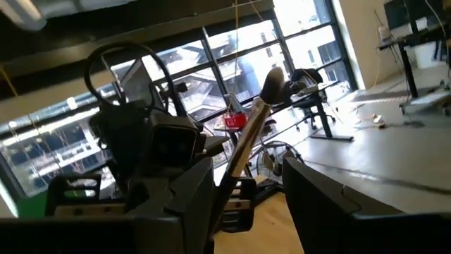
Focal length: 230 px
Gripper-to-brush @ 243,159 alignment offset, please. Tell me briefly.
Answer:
Approximately 4 mm left and 4 mm up.
